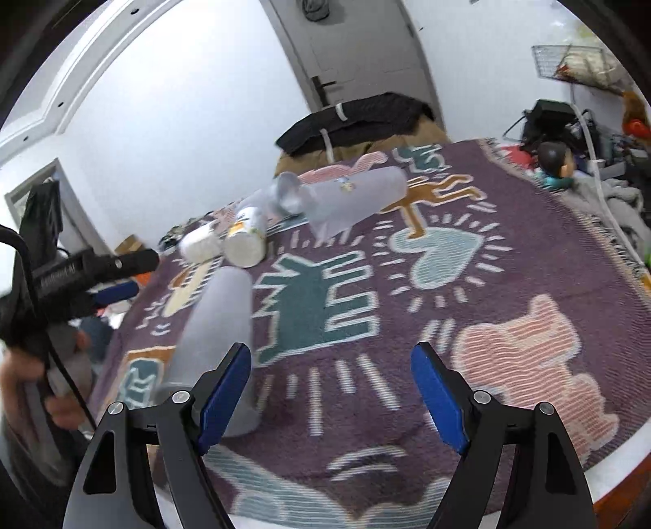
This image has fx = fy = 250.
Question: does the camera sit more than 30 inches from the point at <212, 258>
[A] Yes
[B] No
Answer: [B] No

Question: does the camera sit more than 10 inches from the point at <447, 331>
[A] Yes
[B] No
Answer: [B] No

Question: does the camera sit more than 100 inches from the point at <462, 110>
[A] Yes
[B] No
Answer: [B] No

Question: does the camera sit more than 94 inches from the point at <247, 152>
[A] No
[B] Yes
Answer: [A] No

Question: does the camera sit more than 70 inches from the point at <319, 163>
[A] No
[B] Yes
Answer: [A] No

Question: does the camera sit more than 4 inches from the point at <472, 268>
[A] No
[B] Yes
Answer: [B] Yes

